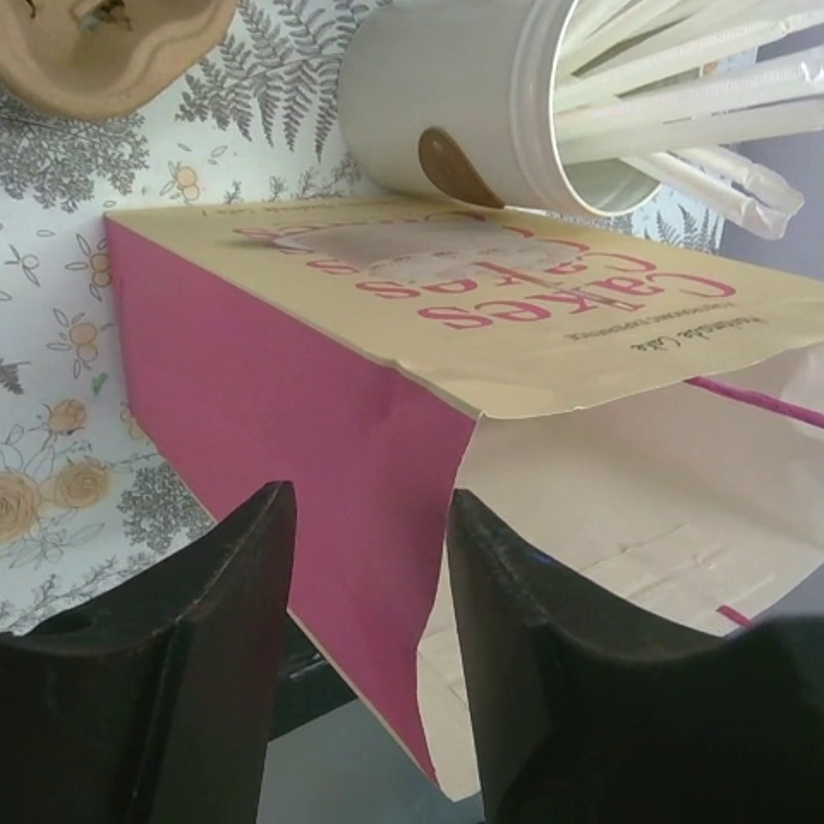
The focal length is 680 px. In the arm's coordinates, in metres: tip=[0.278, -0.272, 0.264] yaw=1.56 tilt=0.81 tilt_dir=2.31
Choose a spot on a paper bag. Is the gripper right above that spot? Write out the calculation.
Paper bag: at (390, 352)
Going straight down, the gripper lands at: (368, 499)
Offset right in the picture ≈ 0.010 m
Offset up in the picture ≈ 0.031 m
Picture right, in the arm's axes = (cos(yaw), sin(yaw)) = (cos(1.56), sin(1.56)) = (0.011, 1.000)
Picture up, in the arm's axes = (-sin(yaw), cos(yaw)) = (-1.000, 0.011)
Move = offset right × picture right + offset up × picture up = 0.010 × (0.011, 1.000) + 0.031 × (-1.000, 0.011) = (-0.031, 0.010) m
Target = tip + move = (0.278, -0.272) + (-0.031, 0.010) = (0.247, -0.262) m
Distance to move = √((-0.031)² + 0.010²) = 0.033 m
Lined up (within 0.02 m)? 0.033 ≥ 0.02, so no
